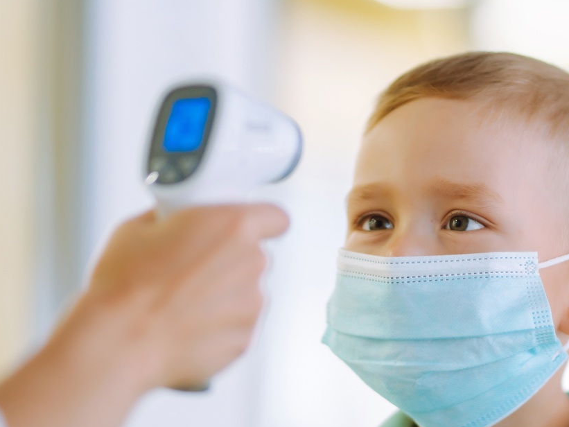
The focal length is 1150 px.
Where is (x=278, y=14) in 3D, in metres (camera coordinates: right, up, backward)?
(-0.01, 0.51, -2.93)

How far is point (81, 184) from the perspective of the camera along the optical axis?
2298 millimetres

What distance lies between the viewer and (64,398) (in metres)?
0.74

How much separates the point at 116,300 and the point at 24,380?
0.09 metres

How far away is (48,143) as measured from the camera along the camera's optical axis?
231 centimetres

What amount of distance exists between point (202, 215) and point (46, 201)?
4.93 feet

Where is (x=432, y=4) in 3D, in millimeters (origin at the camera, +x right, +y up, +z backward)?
(490, 693, -3783)

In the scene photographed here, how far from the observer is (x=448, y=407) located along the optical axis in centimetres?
87

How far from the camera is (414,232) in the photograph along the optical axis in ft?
2.83

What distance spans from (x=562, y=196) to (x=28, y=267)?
1586 mm

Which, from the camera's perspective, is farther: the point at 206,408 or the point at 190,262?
the point at 206,408

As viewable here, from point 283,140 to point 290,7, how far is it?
2.21 metres

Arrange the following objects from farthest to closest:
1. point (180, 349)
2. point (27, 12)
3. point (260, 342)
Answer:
point (260, 342) → point (27, 12) → point (180, 349)

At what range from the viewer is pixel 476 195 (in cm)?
84

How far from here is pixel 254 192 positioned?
1.09m

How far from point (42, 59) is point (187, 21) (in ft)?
1.15

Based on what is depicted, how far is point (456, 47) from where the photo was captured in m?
3.83

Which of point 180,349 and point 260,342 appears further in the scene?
point 260,342

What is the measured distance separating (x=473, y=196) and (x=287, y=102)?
2.21m

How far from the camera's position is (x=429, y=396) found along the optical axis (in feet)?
2.84

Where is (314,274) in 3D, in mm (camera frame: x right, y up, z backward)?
(78, -157, -2959)

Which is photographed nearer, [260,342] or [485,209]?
[485,209]

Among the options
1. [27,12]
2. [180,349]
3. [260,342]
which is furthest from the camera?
[260,342]
